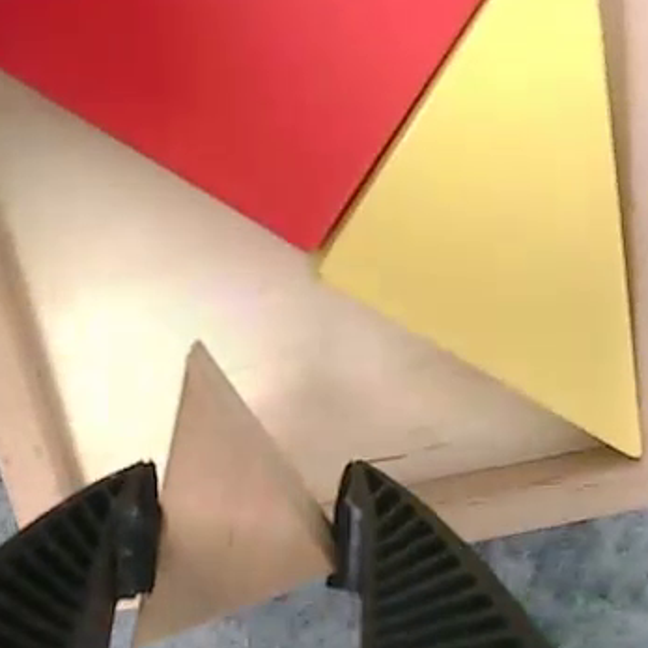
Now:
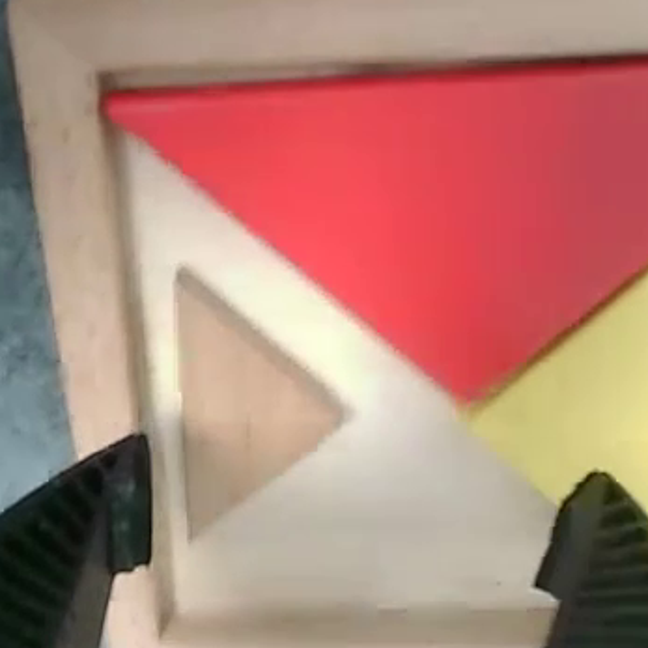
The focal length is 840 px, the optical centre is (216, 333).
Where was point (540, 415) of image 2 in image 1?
[394, 255]
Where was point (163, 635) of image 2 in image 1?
hidden
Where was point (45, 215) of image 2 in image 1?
out of view
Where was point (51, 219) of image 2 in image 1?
out of view
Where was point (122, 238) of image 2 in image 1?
out of view
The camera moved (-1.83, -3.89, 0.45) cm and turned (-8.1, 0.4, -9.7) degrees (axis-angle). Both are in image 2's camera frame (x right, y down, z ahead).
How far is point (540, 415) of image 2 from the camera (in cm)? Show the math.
Same point in image 1: (394, 255)
Lens distortion: small
Corrected for the turn = (394, 255) rotated by (8.1, -0.4, 9.7) degrees = (413, 165)
Shift in y = 165 - 415 = -250 px
Pixels from centre = 165 - 333 = -168 px
Depth = (focal length * move down - pixels from centre * move ahead) / shift = (840 * (-3.89) - (-168) * 0.45) / (-250) = (-3267.6 - (-75.6)) / (-250) = -3192 / (-250) = 12.8 cm
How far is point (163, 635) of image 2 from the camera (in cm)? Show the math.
Same point in image 1: hidden, so can't triangulate
Depth ~ 15.6 cm
